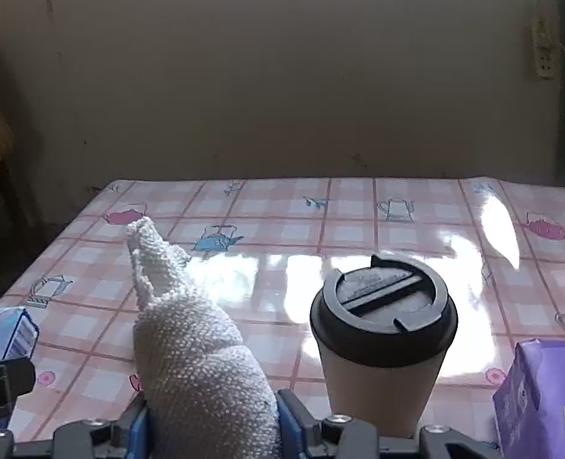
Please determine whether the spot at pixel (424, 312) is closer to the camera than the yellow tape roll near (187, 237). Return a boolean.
I can't answer that: there isn't a yellow tape roll in the photo.

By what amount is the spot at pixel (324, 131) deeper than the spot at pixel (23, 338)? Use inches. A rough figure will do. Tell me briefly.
Around 40 in, I think.

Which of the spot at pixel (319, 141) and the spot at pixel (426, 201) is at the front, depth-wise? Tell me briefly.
The spot at pixel (426, 201), I think.

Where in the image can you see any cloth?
(203, 383)

